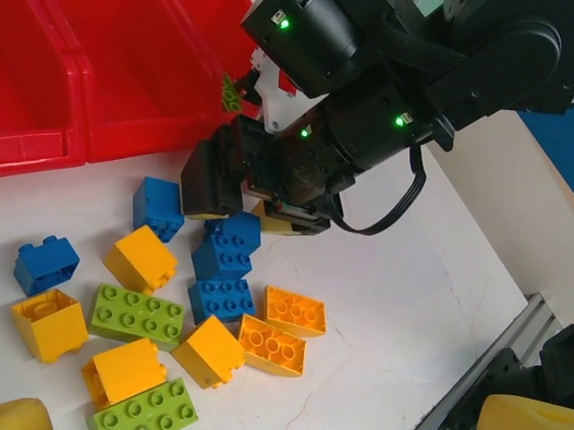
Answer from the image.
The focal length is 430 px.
Assuming the yellow lego seen at x=49, y=320 stays put, should the green lego seen at x=123, y=429 be carried down or up in the picture to reach it? Up
Is the blue brick seen at x=44, y=266 too wide to fit in the gripper, which opens to 6.2 centimetres? Return a boolean. False
Which direction in the image, down or up, should the green lego seen at x=123, y=429 be moved toward the blue brick seen at x=44, y=266? Up
answer left or right: which way must the yellow lego seen at x=49, y=320 move to be horizontally centred in the image? Right
